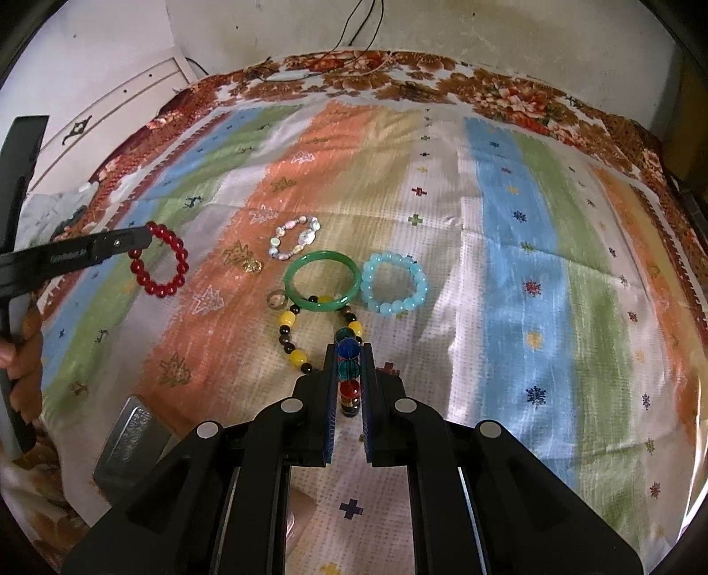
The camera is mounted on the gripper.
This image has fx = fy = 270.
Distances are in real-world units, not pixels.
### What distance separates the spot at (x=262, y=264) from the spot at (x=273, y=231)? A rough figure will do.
53 mm

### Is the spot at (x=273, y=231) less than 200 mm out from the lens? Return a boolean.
false

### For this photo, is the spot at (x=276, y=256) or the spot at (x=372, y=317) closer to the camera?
the spot at (x=372, y=317)

